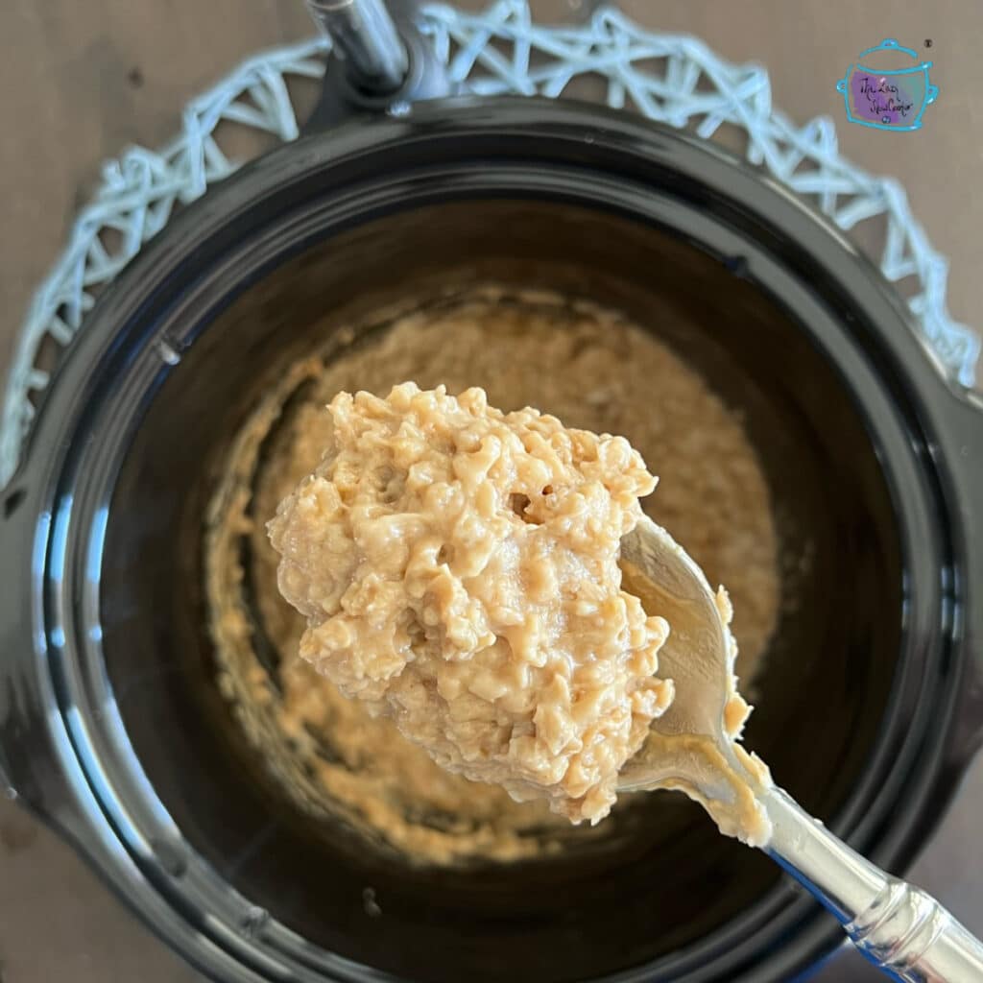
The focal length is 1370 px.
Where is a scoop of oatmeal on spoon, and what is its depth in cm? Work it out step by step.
Position in the image: (479, 588)
Endpoints: (337, 397), (614, 799)
Size in pixels = sqrt((614 - 337)^2 + (799 - 397)^2) = 488 px
Physical size: about 7.2 cm
Distance from the camera = focal length * physical size / size in pixels = 1370 * 7.2 / 488 = 20.2 cm
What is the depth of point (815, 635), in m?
0.256
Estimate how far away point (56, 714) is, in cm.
22.5
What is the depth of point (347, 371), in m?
0.269
